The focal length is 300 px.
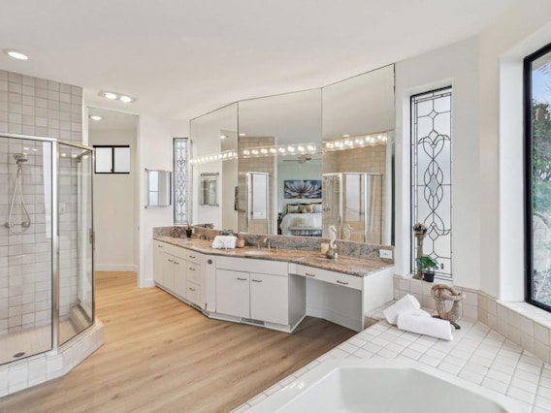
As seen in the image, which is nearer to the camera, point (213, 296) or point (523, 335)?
point (523, 335)

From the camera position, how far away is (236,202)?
412cm

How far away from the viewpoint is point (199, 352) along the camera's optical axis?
275 cm

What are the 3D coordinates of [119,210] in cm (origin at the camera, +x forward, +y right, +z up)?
(588, -301, -8)

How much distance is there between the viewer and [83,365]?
2.56 metres

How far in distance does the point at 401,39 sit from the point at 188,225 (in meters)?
3.94

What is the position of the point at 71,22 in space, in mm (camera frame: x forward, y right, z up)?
(2134, -1431, 1289)

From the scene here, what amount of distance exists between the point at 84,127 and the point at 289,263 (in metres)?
3.18

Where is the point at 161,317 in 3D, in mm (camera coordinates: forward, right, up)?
(3579, -1344, -1311)

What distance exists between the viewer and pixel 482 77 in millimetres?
2224

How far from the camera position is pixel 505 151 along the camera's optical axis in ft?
6.71

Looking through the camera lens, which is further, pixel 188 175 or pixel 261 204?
pixel 188 175

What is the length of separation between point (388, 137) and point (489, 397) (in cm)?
214

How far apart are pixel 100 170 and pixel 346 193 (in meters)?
4.97

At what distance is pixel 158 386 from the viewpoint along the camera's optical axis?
226 cm

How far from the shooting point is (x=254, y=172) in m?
3.91

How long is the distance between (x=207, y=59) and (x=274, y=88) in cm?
99

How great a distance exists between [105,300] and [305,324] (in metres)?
2.81

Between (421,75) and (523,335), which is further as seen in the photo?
(421,75)

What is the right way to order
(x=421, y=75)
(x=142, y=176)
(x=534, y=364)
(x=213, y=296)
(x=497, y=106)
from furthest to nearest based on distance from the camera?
(x=142, y=176) > (x=213, y=296) > (x=421, y=75) > (x=497, y=106) > (x=534, y=364)

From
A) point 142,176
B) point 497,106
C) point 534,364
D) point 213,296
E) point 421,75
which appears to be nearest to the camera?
point 534,364

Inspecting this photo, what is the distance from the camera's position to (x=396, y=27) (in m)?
2.19

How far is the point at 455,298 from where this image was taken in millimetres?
2054
